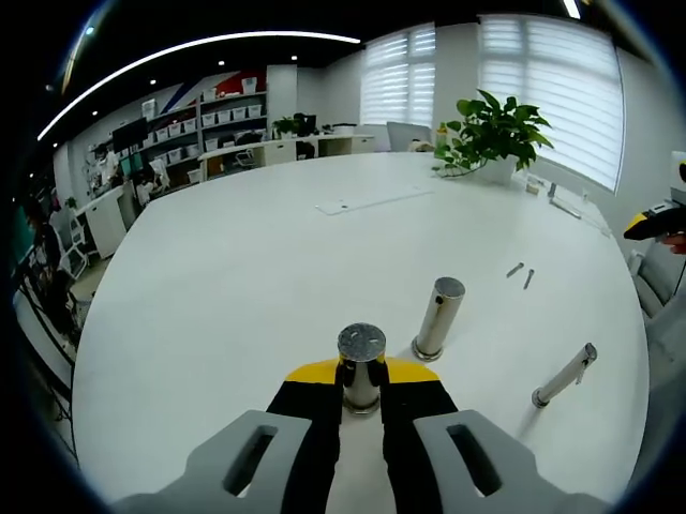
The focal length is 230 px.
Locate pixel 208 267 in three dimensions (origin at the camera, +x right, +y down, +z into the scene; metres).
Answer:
(-0.189, 0.007, 0.243)

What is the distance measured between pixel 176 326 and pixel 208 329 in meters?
0.04

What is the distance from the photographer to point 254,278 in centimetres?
23.0

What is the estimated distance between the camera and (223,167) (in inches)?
144.70

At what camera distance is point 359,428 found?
0.11 m

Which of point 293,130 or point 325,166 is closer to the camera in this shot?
point 325,166

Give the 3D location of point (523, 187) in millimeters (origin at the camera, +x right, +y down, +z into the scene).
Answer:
(727, -325, 762)

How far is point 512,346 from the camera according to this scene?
158 millimetres

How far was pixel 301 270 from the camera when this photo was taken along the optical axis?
0.25 metres

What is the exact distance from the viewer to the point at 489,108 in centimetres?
56.8

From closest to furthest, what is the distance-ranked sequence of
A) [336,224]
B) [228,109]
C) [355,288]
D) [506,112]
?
[355,288] → [336,224] → [506,112] → [228,109]

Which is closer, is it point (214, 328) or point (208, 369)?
point (208, 369)

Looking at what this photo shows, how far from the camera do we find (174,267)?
0.24 meters

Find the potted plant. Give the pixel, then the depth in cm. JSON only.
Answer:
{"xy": [493, 129], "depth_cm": 57.3}

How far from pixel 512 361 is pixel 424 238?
209mm

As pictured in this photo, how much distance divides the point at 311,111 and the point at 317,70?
3.811 feet

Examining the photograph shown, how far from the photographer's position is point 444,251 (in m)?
0.29

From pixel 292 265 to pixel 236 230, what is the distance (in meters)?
0.15
